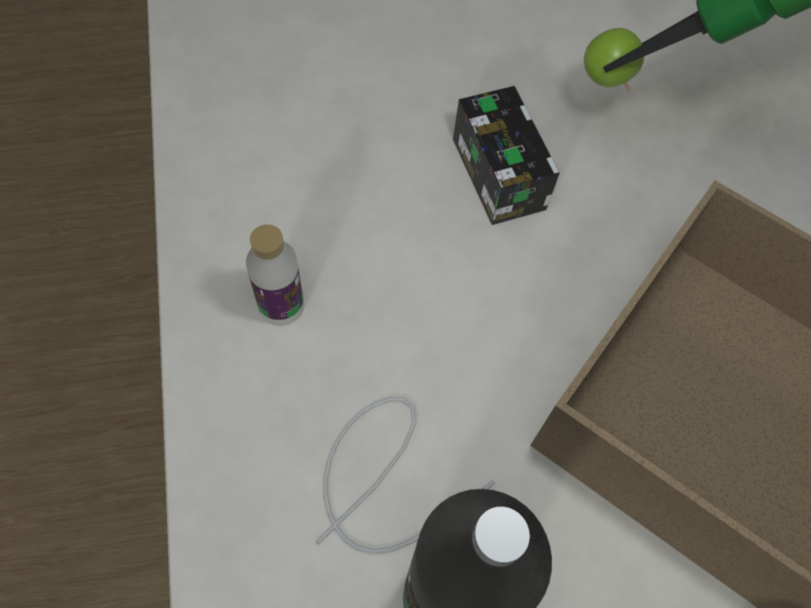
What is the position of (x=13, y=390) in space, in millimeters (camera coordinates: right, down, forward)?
(-812, 180, 1638)

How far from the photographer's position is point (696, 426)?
79.6cm

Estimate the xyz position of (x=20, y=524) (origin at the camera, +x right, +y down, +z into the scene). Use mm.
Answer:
(-740, 424, 1520)

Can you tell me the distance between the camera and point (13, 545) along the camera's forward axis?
1501 millimetres

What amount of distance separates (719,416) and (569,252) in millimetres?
233

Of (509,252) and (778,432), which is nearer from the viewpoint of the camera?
(778,432)

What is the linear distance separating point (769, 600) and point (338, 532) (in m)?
0.387

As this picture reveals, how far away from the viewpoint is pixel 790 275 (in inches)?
31.89

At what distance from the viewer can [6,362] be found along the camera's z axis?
5.462ft

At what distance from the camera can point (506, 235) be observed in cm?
89.2

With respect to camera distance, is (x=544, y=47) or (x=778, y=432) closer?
(x=778, y=432)

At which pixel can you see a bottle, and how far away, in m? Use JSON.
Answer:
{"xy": [479, 555], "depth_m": 0.445}

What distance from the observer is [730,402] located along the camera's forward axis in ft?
2.654

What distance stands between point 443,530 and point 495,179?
450mm

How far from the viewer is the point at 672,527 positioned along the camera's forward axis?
711 millimetres

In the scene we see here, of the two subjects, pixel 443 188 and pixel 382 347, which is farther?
pixel 443 188

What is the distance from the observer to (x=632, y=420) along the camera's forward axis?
31.34 inches

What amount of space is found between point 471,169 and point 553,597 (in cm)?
46.7
